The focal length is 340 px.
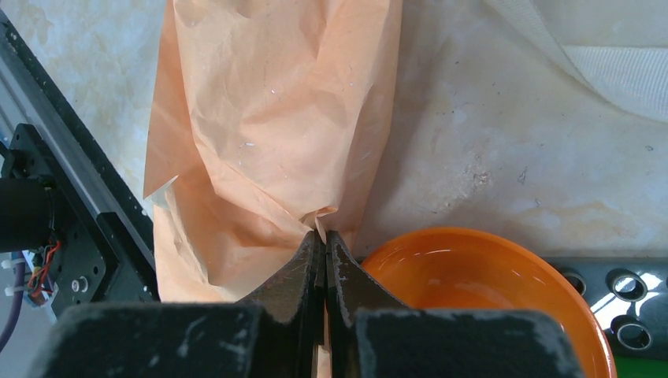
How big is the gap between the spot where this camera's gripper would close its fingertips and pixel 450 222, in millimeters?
56

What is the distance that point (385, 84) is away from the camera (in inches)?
4.93

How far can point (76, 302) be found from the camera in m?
0.284

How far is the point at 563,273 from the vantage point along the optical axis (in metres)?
0.120

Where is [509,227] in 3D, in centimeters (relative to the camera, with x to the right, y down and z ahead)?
(7.2, 1.5, 14.0)

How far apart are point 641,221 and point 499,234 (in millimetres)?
46

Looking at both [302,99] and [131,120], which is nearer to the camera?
[302,99]

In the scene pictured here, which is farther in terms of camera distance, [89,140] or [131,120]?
[89,140]

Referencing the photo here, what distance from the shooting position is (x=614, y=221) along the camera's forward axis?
0.405 ft

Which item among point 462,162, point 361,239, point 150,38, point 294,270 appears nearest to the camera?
point 294,270

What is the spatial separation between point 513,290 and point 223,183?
0.118 m

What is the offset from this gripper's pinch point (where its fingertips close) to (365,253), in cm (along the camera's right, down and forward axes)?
(2.0, 1.0, 2.1)

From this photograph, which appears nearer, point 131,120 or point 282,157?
point 282,157

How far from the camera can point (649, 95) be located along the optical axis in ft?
0.389

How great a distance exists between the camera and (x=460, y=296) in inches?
4.92

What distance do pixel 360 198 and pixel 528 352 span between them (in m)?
0.111

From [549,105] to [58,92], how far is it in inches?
15.79

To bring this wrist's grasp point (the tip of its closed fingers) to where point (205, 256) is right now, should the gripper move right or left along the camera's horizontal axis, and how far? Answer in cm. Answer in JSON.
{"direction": "left", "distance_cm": 5.2}

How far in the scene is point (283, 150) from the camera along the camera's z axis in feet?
0.426

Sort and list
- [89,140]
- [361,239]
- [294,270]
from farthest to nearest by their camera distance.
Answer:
[89,140] > [361,239] > [294,270]

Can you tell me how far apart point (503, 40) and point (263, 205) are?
120 mm

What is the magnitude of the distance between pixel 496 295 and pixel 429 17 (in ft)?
0.400

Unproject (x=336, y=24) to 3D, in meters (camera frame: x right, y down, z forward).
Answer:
(0.001, -0.061, 0.124)

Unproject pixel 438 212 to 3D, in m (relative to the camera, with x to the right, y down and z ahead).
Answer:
(0.047, 0.009, 0.153)

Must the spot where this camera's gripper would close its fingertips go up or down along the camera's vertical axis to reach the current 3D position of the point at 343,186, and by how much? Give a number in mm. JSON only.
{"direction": "up", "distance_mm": 22}

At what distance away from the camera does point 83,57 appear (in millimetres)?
295

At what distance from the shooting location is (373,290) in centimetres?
8.4
